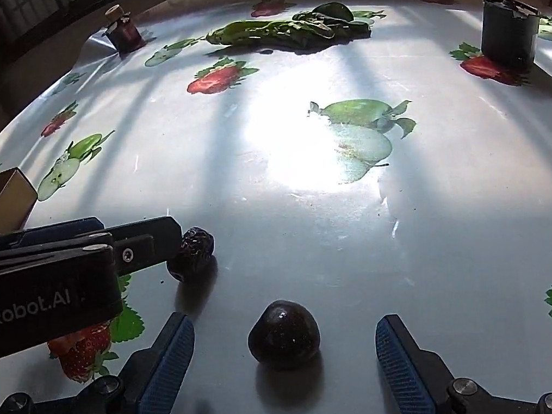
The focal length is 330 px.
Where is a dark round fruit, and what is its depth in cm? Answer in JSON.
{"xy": [283, 337], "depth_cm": 11.4}
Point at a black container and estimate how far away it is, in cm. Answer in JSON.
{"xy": [510, 23], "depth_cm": 19.8}
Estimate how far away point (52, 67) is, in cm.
124.8
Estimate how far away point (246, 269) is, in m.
0.156
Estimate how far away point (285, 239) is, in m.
0.162
